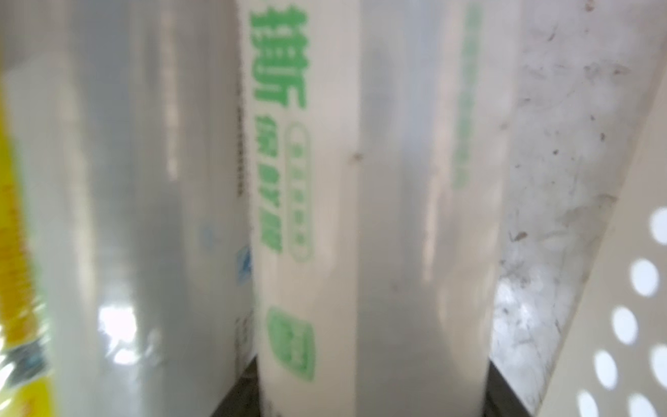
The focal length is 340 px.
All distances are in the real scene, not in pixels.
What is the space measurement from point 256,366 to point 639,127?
12.8 centimetres

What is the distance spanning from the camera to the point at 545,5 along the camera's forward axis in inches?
3.42

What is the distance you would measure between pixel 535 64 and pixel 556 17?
0.043 feet

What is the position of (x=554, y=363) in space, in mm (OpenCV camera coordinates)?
(83, 54, 124)

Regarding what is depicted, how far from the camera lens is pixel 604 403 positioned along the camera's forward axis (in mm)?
88

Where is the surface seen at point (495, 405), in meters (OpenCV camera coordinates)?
(0.035, 0.039, 0.073)

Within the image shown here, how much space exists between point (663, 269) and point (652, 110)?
0.043m

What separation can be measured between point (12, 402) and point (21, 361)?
0.011 m

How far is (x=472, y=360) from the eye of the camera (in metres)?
0.071

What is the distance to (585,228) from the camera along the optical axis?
0.107m

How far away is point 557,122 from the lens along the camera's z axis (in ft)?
0.318

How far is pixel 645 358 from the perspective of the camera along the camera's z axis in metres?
0.077

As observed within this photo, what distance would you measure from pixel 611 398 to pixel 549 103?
77 millimetres

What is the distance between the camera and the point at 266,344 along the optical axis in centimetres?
7.8

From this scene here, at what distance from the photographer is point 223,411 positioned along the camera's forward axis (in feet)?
0.253

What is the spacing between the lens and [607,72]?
91 mm

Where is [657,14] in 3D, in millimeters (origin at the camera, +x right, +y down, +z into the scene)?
(94, -52, 84)
